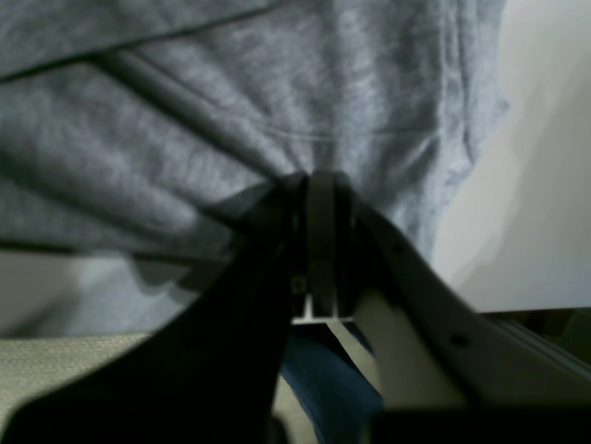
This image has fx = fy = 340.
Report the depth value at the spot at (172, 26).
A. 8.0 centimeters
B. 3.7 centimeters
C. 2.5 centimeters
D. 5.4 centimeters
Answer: A.
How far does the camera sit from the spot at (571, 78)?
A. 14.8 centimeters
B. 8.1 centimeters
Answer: A.
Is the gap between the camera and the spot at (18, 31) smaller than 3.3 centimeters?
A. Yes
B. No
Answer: B.
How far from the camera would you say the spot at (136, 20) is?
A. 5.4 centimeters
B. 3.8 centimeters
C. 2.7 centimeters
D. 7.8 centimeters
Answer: D.
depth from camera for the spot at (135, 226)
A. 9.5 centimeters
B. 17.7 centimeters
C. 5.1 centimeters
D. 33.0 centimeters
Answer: A.
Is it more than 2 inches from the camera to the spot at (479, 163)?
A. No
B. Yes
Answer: B.
